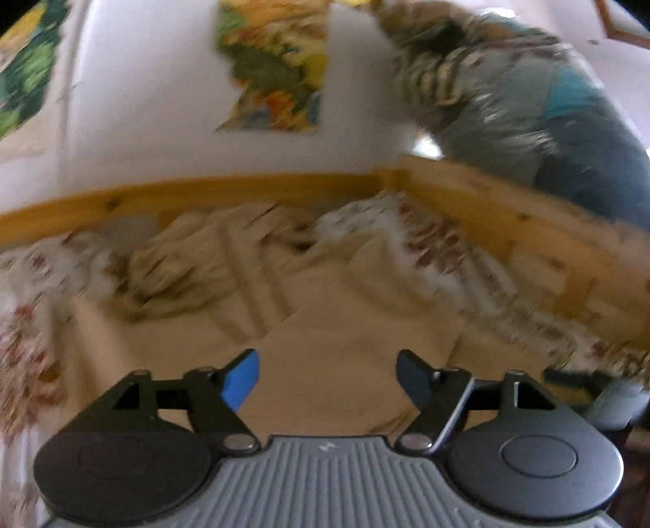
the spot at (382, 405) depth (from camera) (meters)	0.32
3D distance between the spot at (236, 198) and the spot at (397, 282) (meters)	0.34
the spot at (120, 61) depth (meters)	0.35
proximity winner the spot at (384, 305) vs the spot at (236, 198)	spot at (384, 305)
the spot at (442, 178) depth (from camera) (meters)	0.66
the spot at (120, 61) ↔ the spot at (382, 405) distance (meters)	0.71
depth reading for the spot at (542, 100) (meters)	0.35
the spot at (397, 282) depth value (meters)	0.46
